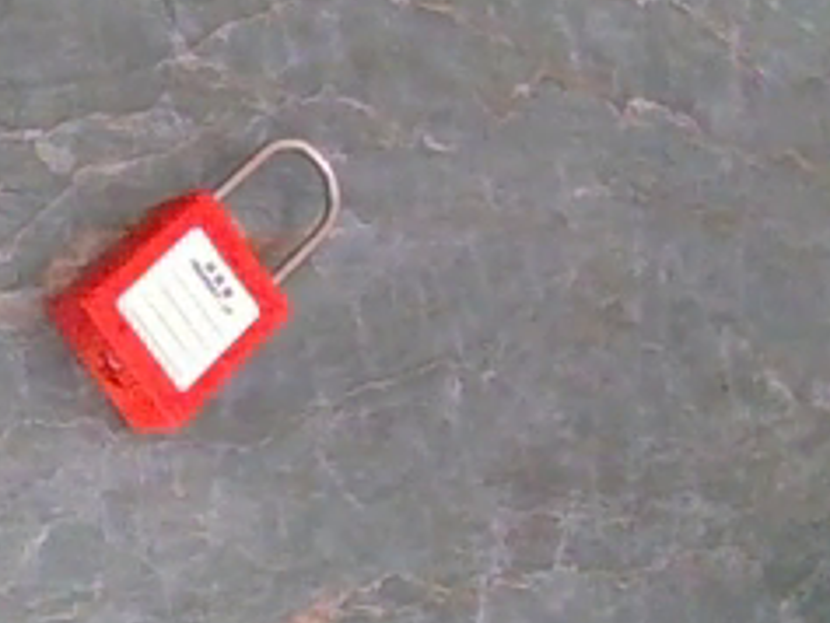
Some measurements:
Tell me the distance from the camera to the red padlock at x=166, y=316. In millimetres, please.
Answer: Its depth is about 319 millimetres.
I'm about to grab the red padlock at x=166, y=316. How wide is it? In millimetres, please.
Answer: About 39 millimetres.
